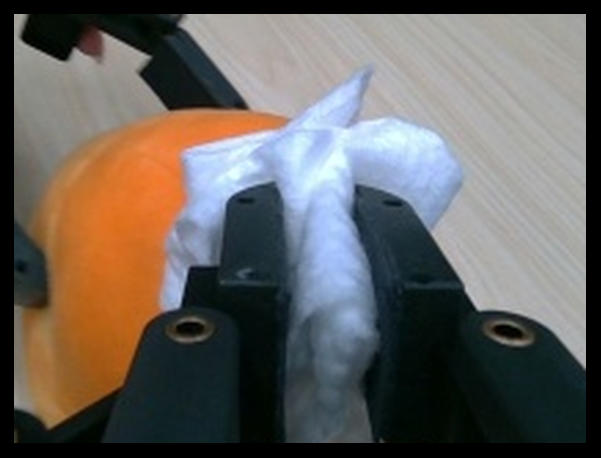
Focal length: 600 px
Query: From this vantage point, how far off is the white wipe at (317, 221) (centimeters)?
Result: about 9.3 centimetres
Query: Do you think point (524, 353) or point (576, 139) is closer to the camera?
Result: point (524, 353)
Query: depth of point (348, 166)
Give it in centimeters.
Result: about 10.7 centimetres
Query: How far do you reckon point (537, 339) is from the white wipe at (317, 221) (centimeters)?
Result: about 3.6 centimetres
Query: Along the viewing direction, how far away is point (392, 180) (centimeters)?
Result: about 11.9 centimetres
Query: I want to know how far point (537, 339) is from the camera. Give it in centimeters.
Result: about 6.9 centimetres
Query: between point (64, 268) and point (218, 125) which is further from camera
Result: point (218, 125)
